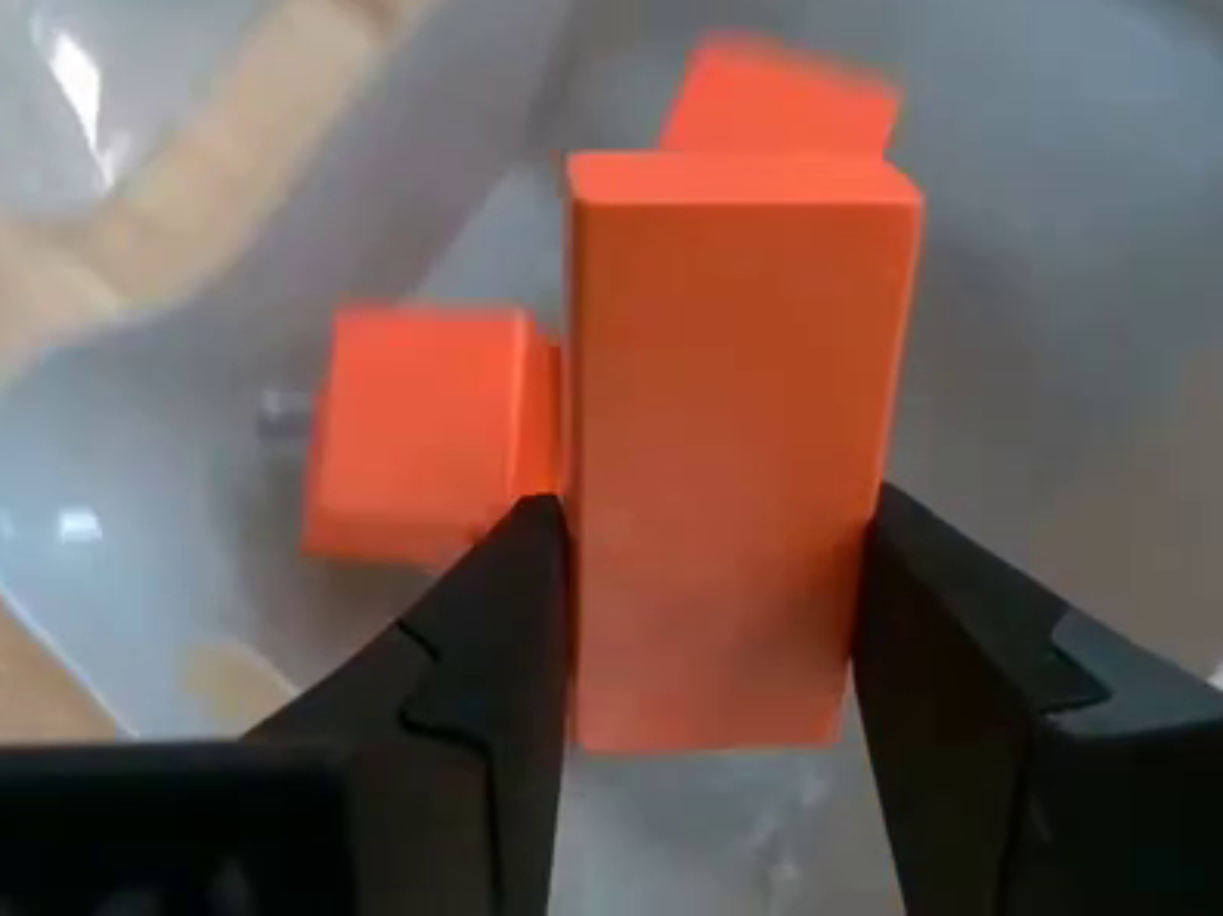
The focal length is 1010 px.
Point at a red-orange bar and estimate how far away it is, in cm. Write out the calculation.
Location: (741, 252)
Edges: (572, 450), (882, 455)
Size in pixels = sqrt((882 - 572)^2 + (455 - 450)^2) = 310 px
Physical size: about 2.7 cm
Distance from the camera = focal length * physical size / size in pixels = 1010 * 2.7 / 310 = 8.8 cm
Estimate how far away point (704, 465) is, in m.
0.09
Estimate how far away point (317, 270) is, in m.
0.22
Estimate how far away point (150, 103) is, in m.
0.24
